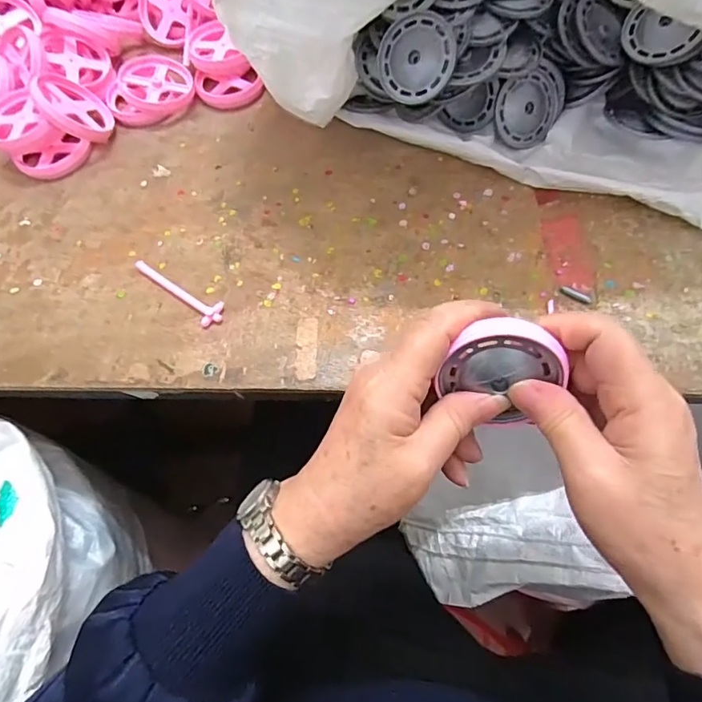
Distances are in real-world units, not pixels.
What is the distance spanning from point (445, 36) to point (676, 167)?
210 mm

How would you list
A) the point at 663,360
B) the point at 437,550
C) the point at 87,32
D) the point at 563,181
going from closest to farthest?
the point at 663,360, the point at 563,181, the point at 437,550, the point at 87,32

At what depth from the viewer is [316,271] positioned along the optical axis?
368 millimetres

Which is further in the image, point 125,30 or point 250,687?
point 125,30

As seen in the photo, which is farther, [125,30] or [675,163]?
[125,30]

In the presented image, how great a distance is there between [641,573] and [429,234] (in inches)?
10.28

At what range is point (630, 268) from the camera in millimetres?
352

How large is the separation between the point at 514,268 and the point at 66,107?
15.60 inches

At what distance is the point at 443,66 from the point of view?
1.127 ft

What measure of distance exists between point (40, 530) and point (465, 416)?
30.5cm

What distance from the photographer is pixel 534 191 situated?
0.392m

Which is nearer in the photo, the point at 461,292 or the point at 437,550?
the point at 461,292

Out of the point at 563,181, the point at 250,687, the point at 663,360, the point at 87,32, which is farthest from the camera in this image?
the point at 87,32

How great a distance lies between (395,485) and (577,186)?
0.278 metres

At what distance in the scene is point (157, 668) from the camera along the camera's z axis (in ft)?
0.769

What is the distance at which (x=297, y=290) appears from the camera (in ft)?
1.191

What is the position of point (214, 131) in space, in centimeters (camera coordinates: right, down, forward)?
(-12.3, -19.8, 44.2)

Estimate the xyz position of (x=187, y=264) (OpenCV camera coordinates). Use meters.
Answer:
(-0.127, -0.067, 0.380)

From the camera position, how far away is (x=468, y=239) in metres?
0.372

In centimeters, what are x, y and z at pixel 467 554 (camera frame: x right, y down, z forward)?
(9.7, 16.8, 40.2)

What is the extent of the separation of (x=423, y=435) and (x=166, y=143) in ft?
1.219

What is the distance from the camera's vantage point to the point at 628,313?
336 mm

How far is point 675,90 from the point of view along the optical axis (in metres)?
0.368
